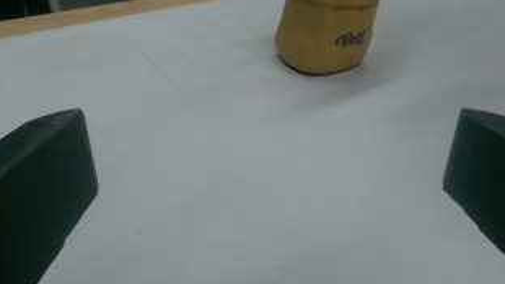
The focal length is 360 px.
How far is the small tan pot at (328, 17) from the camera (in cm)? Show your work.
Actual size ≈ 7.4 cm
Opposite edges: (285, 4), (372, 27)
Apparent size = √((372 - 285)² + (27 - 4)²) = 90 px
Depth = focal length · actual size / apparent size = 360 · 7.4 / 90 = 29.6 cm
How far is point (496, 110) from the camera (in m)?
0.28
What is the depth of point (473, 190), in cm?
8.3
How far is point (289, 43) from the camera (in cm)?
29.8
